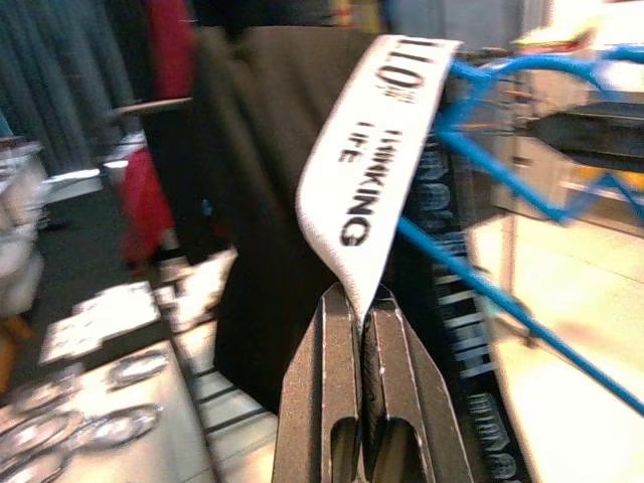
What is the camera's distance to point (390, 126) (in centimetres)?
11.8

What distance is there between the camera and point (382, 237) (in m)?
0.10

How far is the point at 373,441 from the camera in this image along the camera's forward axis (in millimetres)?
69

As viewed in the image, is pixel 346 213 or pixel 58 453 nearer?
pixel 346 213

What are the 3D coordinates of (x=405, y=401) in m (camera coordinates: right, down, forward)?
(0.013, 0.027, 0.068)

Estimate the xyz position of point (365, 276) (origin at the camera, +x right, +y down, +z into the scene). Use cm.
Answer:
(0.9, 0.8, 9.0)

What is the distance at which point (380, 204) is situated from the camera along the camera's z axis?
0.10 meters

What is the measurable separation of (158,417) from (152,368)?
0.16 metres

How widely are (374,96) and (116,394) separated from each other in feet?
3.95

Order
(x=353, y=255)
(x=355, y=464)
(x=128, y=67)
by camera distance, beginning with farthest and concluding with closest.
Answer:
(x=128, y=67)
(x=353, y=255)
(x=355, y=464)

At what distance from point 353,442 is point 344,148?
0.259 ft

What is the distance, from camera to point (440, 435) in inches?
2.52

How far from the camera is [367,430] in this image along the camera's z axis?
0.234 feet

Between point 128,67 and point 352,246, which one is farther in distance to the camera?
point 128,67

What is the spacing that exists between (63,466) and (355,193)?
3.827 feet

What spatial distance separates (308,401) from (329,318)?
0.73 inches

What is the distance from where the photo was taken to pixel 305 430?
63 mm

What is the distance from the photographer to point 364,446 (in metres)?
0.07

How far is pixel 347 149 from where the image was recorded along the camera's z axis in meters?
0.12

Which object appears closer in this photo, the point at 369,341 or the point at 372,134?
the point at 369,341

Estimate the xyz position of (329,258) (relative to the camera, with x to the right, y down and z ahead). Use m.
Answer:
(0.001, 0.004, 0.097)

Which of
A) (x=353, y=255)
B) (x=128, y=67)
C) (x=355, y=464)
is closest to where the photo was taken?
(x=355, y=464)
